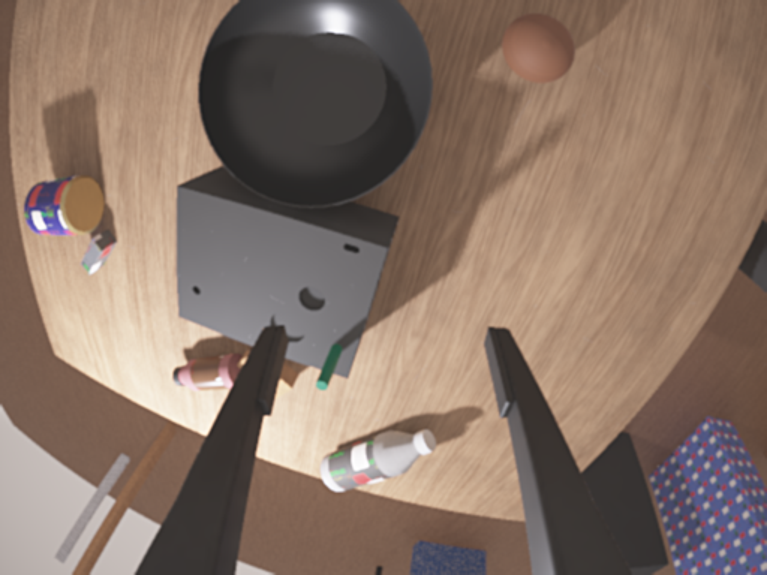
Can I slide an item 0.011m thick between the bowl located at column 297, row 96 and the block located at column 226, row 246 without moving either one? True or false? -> false
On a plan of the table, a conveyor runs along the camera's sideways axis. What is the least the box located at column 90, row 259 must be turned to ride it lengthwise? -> about 38 deg
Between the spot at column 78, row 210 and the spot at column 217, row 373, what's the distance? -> about 0.270m
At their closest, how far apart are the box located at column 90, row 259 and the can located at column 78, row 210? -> about 0.010m
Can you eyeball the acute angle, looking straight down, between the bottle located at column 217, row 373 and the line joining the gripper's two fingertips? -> about 17 deg
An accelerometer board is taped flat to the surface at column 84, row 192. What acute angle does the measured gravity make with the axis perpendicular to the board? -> about 90 deg
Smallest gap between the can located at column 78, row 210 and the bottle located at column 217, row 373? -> about 0.219m
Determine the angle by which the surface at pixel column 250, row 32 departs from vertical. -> about 35 deg
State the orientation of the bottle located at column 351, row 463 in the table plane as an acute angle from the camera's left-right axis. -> about 39 deg
